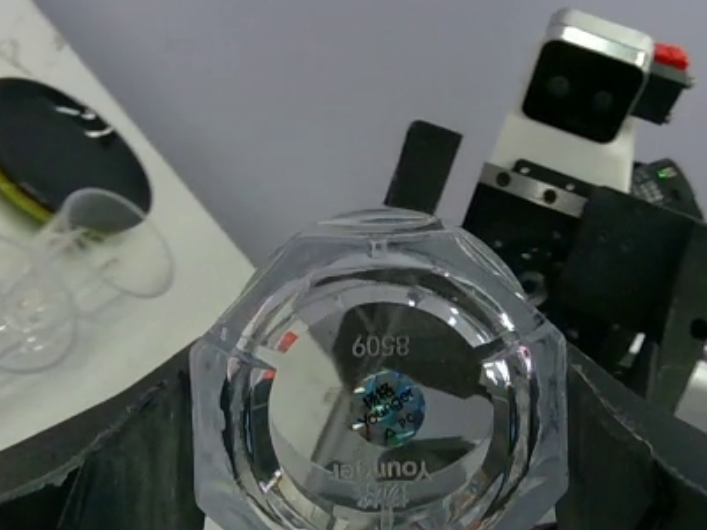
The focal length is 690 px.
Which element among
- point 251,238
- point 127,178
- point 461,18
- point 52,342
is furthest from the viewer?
point 251,238

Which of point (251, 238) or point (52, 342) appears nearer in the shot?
point (52, 342)

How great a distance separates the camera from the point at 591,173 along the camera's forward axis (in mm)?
275

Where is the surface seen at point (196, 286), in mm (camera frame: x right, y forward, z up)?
(-143, 650, -20)

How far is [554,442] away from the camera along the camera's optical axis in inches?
4.65

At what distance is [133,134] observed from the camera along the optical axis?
71.5cm

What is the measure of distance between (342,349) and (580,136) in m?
0.191

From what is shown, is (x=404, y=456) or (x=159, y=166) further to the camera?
(x=159, y=166)

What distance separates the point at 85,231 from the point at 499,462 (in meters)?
0.479

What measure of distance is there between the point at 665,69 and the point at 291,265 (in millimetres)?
196

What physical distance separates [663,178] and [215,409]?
0.281 metres

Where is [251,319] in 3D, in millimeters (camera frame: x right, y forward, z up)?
(-18, 126, -10)

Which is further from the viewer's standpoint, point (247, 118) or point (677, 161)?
point (247, 118)

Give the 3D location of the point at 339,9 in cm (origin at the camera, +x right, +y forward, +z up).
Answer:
(-1.3, 69.2, 25.5)

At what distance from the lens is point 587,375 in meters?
0.113

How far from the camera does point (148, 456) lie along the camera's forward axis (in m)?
0.098

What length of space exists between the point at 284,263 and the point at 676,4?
0.638 m

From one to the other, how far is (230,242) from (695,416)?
0.486 m

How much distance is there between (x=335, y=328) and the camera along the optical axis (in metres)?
0.126

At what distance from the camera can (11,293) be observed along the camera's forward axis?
1.567 ft

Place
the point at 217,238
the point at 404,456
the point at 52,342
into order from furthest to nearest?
the point at 217,238, the point at 52,342, the point at 404,456

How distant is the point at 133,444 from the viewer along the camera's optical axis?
0.094 meters

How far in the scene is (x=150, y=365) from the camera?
543mm
